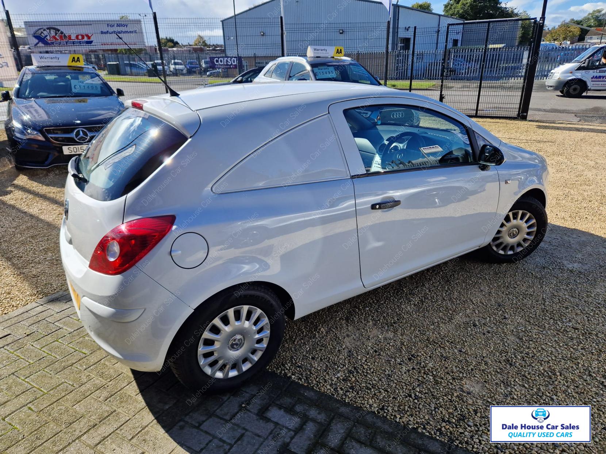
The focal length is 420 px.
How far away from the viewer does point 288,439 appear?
2309 millimetres

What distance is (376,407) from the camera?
253cm

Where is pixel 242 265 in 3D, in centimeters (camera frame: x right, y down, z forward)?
(-34, 22, 239)

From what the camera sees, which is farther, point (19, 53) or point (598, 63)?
point (598, 63)

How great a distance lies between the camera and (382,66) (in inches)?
648

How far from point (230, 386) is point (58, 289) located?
2234 millimetres

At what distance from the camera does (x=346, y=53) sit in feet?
59.4

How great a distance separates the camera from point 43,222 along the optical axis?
18.1 ft

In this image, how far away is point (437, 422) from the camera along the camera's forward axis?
7.91 ft

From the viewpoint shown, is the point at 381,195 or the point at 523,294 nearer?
the point at 381,195

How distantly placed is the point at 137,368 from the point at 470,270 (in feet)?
10.4

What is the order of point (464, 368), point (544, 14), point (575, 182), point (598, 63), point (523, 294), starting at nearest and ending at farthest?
point (464, 368) < point (523, 294) < point (575, 182) < point (544, 14) < point (598, 63)

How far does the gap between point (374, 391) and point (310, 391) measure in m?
0.41

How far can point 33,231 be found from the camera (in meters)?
5.23

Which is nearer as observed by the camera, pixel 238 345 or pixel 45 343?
pixel 238 345

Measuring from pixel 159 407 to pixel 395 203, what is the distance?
6.65ft

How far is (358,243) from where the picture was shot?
2.86m

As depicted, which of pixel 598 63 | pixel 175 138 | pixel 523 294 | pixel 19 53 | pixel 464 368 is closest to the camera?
pixel 175 138

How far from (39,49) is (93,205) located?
16.6m

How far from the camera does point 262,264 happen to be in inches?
97.3

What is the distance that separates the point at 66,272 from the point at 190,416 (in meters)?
1.17

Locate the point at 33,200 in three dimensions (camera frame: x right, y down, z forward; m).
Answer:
(-4.12, -0.41, 6.37)

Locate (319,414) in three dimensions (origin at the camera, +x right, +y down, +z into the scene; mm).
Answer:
(97, 1115, 2479)
